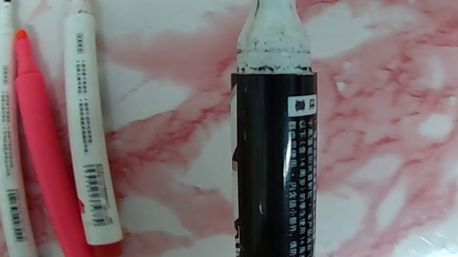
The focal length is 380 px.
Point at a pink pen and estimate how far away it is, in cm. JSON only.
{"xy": [52, 175], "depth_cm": 13.9}
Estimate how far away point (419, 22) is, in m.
0.176
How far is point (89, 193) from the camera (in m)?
0.138
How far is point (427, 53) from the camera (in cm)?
17.4
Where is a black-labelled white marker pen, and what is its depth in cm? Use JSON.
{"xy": [272, 81], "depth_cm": 6.1}
